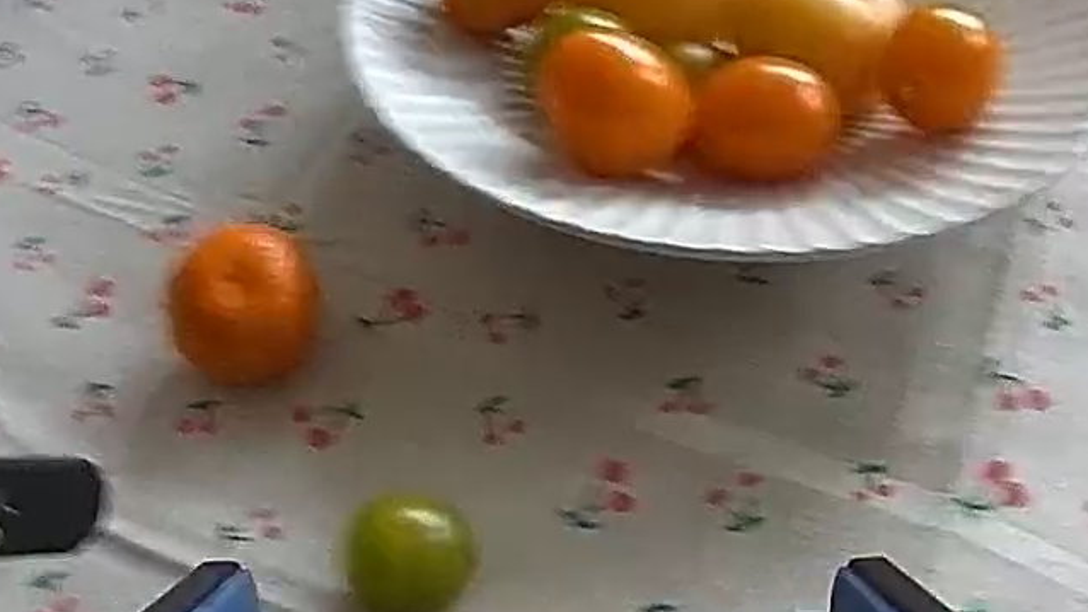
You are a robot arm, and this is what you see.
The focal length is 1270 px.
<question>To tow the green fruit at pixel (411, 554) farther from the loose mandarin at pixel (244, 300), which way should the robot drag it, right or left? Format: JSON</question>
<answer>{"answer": "right"}</answer>
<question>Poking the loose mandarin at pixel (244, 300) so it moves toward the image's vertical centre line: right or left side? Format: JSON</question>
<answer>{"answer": "left"}</answer>
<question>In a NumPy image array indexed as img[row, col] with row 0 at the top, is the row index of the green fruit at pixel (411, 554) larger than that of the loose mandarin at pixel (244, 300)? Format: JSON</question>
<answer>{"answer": "yes"}</answer>
